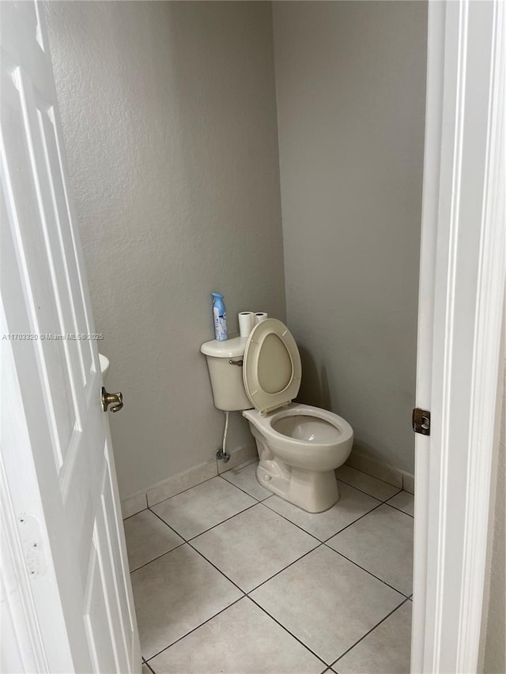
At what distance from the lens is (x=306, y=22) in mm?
2219

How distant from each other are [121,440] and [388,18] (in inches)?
80.2

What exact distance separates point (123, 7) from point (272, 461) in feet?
6.66

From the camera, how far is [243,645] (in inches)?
62.7

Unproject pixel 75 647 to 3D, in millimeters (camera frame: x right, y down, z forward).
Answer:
(-268, 469, 752)

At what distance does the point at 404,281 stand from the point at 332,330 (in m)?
0.50

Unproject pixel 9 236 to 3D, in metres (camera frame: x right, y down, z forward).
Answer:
(-0.31, -0.13, 0.64)

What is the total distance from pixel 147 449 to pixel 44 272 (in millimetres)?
1626

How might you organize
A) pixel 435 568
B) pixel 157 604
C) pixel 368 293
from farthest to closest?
1. pixel 368 293
2. pixel 157 604
3. pixel 435 568

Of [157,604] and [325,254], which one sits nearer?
[157,604]

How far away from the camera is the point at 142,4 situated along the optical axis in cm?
195

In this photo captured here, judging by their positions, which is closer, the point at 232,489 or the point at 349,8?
the point at 349,8

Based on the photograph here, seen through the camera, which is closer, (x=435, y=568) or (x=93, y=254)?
(x=435, y=568)

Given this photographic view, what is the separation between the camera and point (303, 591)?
180 centimetres

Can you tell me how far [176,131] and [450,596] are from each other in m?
1.94

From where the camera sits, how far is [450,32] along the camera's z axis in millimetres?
817

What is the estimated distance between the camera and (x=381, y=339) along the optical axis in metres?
2.28

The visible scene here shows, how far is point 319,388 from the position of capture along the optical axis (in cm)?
265

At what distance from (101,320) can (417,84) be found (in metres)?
1.55

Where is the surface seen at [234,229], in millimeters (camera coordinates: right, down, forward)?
(-89, -517, 2396)

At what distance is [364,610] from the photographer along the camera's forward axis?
5.59 ft

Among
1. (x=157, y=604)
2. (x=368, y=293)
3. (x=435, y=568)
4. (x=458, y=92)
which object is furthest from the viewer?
(x=368, y=293)

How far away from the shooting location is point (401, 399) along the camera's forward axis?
88.9 inches
